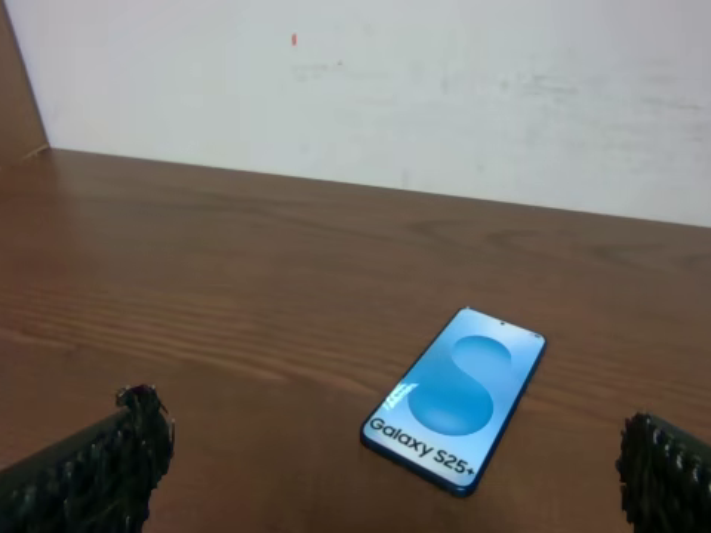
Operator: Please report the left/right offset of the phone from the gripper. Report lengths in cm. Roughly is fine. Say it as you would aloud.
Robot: Right two centimetres
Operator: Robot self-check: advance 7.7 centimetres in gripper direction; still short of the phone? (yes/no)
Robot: Yes
